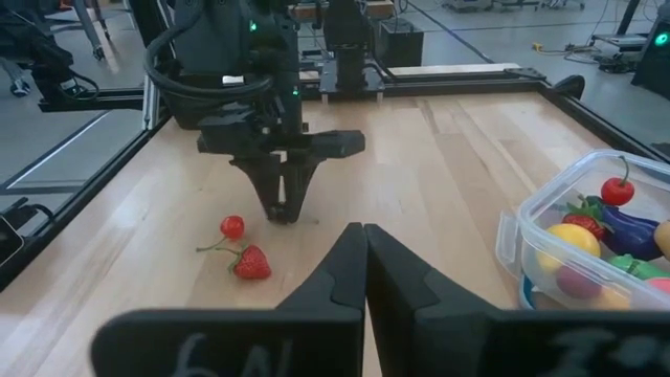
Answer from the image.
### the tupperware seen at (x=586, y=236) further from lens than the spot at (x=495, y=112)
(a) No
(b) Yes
a

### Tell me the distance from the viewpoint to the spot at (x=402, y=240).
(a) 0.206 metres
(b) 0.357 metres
b

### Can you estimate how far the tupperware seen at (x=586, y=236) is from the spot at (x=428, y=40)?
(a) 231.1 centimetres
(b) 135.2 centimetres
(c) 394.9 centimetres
c

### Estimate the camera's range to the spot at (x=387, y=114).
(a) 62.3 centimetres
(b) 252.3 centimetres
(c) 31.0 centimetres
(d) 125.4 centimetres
a

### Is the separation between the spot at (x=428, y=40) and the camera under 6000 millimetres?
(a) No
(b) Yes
b

